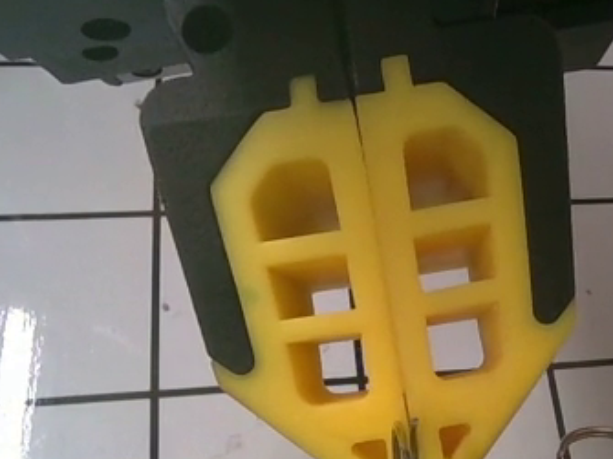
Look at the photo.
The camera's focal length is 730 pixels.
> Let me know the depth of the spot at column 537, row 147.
93 mm
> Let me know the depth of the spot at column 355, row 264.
96 mm
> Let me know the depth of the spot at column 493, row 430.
100 mm
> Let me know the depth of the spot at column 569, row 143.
433 mm
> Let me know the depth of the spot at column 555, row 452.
339 mm
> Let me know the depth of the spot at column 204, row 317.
101 mm
